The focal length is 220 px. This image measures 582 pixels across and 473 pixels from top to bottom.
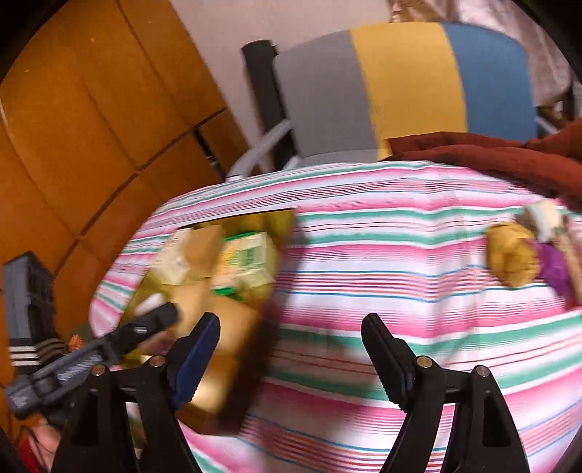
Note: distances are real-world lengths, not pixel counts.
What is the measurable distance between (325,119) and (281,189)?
585mm

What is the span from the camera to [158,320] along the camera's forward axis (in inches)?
5.07

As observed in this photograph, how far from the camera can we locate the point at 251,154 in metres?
0.72

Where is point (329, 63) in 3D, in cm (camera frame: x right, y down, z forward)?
(15.5, -74.0, 62.3)

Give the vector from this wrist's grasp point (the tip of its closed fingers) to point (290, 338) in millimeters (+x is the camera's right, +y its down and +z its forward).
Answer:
(0, 50, 91)

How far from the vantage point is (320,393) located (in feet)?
0.56

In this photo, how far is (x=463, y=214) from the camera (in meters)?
0.23

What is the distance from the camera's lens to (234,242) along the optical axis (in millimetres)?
338

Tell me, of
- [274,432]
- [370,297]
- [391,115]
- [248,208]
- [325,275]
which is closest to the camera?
[274,432]

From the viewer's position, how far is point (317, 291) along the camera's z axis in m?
0.25

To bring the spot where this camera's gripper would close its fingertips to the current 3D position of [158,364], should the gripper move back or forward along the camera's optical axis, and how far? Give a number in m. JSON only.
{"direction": "back", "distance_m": 0.068}

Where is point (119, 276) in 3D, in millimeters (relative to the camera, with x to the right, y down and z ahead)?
(-494, 65, 510)

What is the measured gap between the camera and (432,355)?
0.509 ft

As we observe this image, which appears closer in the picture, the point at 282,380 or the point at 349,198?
the point at 282,380

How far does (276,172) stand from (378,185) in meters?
0.25

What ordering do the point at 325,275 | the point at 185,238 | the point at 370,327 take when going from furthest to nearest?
1. the point at 185,238
2. the point at 325,275
3. the point at 370,327

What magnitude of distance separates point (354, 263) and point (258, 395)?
17.8 cm

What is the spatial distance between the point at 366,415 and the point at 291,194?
359 mm

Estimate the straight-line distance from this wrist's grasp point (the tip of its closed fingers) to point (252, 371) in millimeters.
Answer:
93

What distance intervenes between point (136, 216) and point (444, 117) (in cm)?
127.4

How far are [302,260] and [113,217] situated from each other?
2.713ft

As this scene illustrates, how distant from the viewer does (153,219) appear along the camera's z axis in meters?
0.68

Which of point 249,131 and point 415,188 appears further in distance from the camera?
point 249,131

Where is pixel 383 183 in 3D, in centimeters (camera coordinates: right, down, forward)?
(15.0, -11.4, 32.4)

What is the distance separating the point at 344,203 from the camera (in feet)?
1.08

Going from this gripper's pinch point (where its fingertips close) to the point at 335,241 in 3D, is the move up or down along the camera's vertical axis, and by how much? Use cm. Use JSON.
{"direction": "up", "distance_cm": 5.3}

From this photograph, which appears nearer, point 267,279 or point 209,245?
point 267,279
